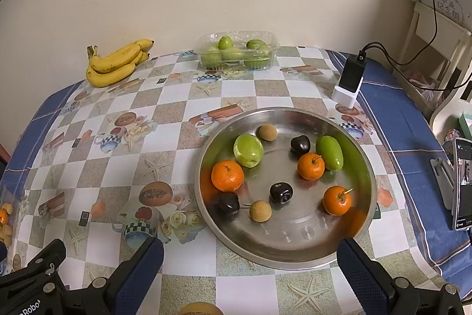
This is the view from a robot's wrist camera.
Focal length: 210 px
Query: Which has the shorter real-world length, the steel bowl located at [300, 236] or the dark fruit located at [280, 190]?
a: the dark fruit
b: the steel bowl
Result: a: the dark fruit
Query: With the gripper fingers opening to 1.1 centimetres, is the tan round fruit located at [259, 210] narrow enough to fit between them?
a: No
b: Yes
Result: a: No
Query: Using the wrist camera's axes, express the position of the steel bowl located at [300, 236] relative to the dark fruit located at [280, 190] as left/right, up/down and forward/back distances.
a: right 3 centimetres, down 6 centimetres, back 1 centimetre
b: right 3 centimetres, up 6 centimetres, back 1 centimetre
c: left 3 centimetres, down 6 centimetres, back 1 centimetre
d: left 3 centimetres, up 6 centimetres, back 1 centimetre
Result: a: right 3 centimetres, down 6 centimetres, back 1 centimetre
